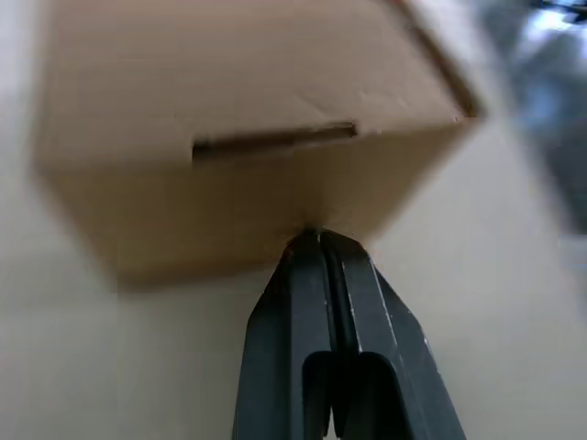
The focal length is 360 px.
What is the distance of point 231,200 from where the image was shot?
0.073m

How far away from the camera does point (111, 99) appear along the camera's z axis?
0.065 metres

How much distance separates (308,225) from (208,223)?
0.086 feet

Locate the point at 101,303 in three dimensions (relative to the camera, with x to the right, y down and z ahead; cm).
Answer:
(-5.0, 2.2, 9.4)

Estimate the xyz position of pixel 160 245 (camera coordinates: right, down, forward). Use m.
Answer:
(-0.029, 0.006, 0.081)

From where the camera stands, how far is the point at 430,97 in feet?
0.261

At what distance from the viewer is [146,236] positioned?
0.252ft

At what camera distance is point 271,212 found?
81 mm

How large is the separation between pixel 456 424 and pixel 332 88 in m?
0.064

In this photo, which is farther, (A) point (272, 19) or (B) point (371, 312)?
(A) point (272, 19)

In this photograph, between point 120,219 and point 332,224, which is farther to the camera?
point 332,224

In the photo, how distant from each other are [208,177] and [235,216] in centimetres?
1.4

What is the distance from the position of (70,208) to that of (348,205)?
0.060 m

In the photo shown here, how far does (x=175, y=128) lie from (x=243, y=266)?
0.150 feet

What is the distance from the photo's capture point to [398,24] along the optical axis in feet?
0.305

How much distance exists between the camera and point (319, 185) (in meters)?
0.079

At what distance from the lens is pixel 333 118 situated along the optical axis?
0.226ft

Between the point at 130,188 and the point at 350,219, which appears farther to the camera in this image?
the point at 350,219

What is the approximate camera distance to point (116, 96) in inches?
2.58

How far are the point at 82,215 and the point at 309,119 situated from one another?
46mm

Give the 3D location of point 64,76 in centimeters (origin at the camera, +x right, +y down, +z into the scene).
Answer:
(-4.3, -2.7, 6.7)
